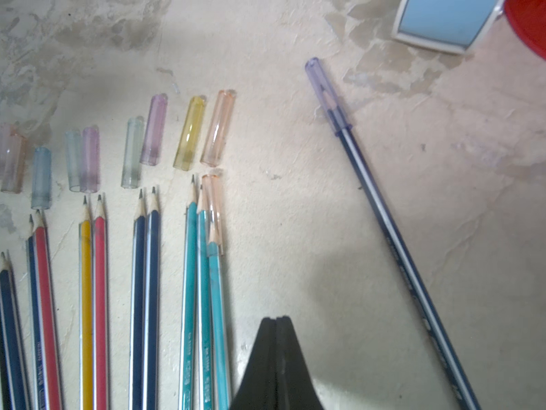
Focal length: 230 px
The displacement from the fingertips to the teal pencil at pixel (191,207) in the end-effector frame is 6cm to the left, 2cm up and 7cm forward.
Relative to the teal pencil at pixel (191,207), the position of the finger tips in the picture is lower.
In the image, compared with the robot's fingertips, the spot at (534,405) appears lower.
